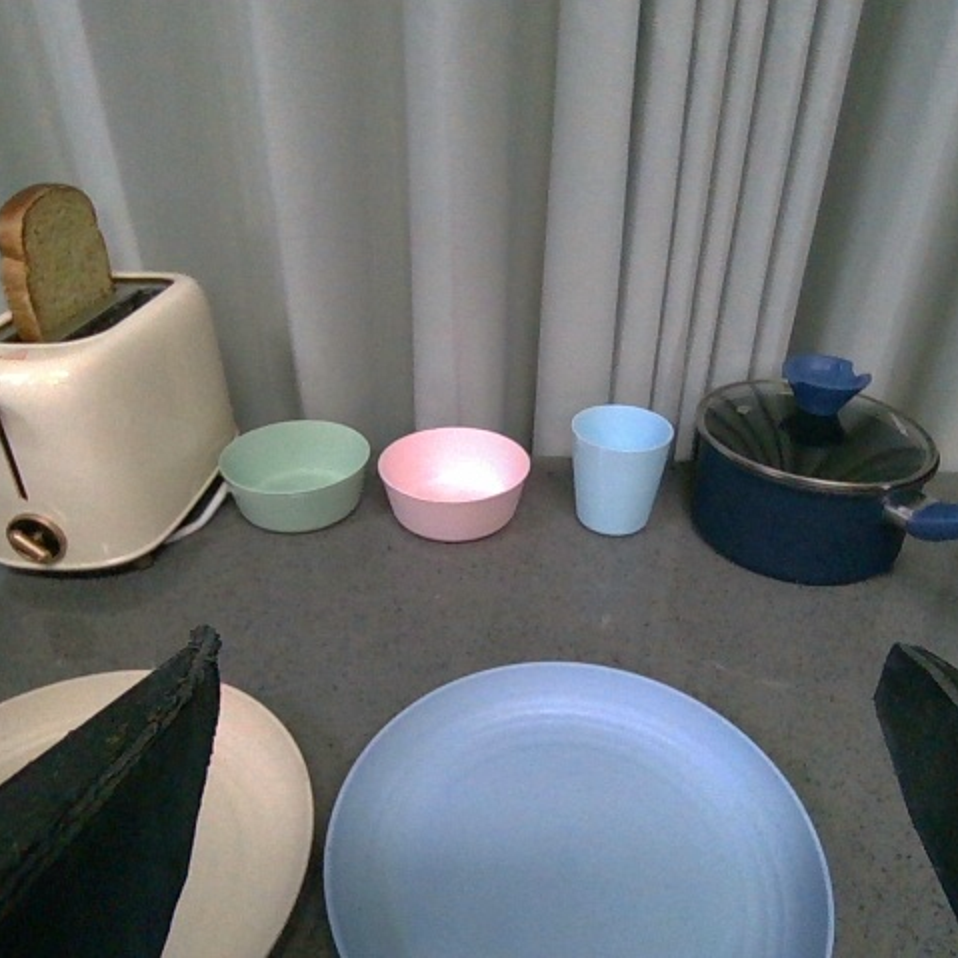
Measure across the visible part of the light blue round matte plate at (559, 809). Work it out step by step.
True size ~ 22.2 cm
Edges: (335, 810), (805, 810)
Size in pixels = 805 - 335 = 470 px
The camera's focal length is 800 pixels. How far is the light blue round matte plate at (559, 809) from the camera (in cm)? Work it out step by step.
Distance = focal length * true size / size in pixels = 800 * 22.2 / 470 = 37.8 cm
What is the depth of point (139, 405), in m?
0.54
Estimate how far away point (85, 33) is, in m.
0.56
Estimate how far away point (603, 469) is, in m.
0.59
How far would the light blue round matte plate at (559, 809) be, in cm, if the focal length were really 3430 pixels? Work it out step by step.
Distance = focal length * true size / size in pixels = 3430 * 22.2 / 470 = 162.0 cm
